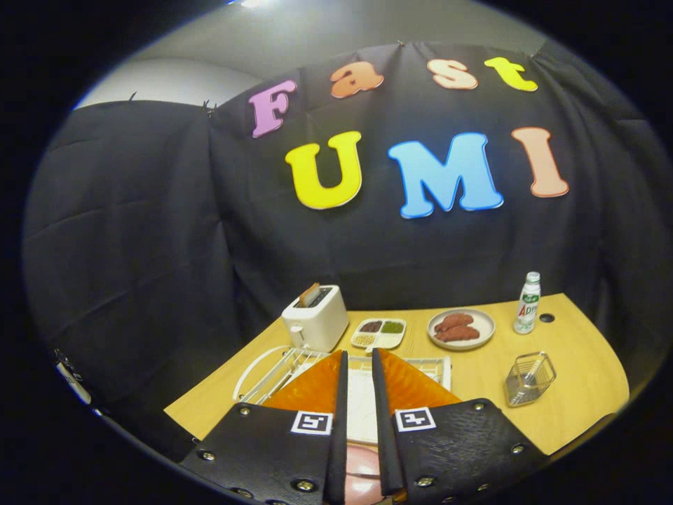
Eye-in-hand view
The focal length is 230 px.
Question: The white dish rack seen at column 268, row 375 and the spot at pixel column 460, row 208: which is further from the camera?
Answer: the spot at pixel column 460, row 208

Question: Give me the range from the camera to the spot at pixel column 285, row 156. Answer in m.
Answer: 0.855 meters

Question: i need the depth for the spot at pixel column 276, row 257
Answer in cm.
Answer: 96.9 centimeters

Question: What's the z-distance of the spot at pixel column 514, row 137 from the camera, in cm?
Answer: 50.8 centimeters

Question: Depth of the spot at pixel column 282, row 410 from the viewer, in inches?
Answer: 2.6 inches

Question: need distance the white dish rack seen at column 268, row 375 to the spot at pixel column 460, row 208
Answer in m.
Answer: 0.772 meters

